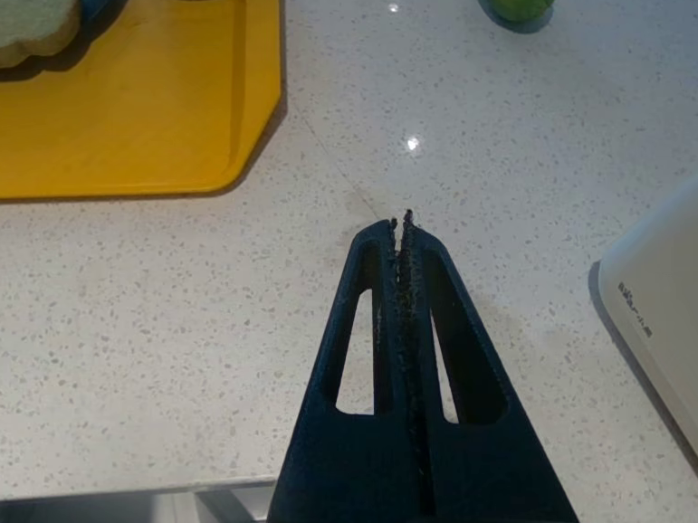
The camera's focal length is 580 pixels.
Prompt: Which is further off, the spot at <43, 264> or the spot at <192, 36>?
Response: spot at <192, 36>

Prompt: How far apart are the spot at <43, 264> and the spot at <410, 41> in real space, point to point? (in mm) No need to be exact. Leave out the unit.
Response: 329

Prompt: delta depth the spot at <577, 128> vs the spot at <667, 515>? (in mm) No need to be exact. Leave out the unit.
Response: 116

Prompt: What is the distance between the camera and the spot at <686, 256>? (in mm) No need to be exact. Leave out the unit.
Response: 291

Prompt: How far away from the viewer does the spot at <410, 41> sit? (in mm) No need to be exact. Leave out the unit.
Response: 485

